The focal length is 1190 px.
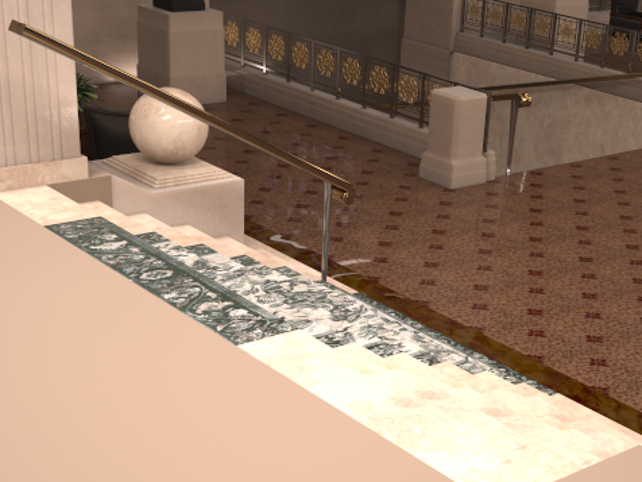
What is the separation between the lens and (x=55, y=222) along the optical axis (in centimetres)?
648

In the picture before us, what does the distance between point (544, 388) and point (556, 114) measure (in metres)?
9.67

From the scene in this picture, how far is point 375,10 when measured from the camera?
84.1ft

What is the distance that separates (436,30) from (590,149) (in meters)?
3.22

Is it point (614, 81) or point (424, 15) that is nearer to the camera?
point (614, 81)

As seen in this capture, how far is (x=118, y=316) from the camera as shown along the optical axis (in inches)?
209

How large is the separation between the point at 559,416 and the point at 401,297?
2.71 meters

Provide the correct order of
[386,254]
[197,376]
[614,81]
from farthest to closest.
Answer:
[614,81] → [386,254] → [197,376]

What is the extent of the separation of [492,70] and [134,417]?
12916 mm

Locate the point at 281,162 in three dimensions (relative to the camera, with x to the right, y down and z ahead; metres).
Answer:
(-0.36, -0.71, 11.35)

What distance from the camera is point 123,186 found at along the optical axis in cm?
740

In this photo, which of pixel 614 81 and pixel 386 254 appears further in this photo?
pixel 614 81

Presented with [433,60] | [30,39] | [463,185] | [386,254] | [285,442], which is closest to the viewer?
[285,442]

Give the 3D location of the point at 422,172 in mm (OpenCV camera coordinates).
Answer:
(942, -626, 11051)

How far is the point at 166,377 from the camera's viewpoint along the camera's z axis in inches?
187

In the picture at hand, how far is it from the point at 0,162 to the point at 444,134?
4.84m

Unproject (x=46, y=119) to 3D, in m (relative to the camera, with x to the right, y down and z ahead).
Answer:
(-1.54, -0.67, 7.02)

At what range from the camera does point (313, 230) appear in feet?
31.3

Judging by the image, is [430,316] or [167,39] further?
[167,39]

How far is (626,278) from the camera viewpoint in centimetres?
878

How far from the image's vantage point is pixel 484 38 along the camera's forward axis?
16.8m

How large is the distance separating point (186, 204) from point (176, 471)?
3810 mm

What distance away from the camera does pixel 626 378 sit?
7.13 meters
